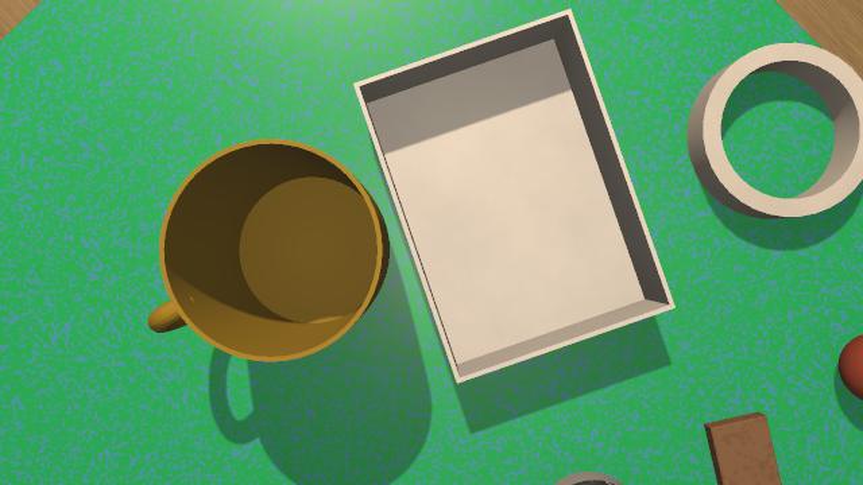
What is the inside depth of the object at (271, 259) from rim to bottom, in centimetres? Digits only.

10.4

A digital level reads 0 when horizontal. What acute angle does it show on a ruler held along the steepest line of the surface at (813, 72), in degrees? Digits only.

89

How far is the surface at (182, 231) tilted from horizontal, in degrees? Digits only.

90

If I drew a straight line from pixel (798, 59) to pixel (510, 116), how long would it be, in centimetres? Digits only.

15.9

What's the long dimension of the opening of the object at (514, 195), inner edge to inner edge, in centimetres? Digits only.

15.9

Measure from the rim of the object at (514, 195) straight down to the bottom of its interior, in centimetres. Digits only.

4.2

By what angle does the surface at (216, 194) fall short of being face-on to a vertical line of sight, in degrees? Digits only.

89

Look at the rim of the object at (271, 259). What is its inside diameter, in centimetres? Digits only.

9.0

